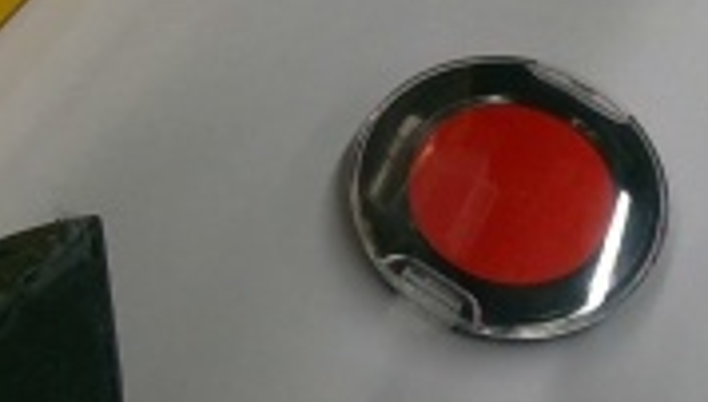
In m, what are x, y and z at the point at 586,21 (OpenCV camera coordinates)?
(0.057, -0.043, 0.203)

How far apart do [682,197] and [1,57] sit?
0.150m

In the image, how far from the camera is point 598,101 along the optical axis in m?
0.177

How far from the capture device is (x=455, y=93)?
0.179 metres

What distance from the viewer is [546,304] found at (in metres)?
0.157

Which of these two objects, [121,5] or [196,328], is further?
[121,5]

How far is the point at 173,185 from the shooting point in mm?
181

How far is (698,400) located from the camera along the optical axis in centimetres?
15.6

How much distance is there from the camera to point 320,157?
0.605ft

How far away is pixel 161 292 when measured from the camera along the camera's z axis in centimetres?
16.9

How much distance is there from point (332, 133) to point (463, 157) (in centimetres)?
3.1

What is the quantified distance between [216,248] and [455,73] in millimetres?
60

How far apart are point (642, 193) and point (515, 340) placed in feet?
0.136

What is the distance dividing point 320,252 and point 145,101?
53 millimetres

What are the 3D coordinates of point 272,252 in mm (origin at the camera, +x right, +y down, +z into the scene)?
(-15, 10, 173)

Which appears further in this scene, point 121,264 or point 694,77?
point 694,77

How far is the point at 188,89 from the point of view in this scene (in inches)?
7.62

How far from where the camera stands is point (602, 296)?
0.159m

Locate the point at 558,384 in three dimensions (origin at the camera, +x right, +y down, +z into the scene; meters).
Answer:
(0.039, 0.034, 0.159)

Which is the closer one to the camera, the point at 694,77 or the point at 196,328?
the point at 196,328

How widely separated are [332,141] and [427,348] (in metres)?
0.050
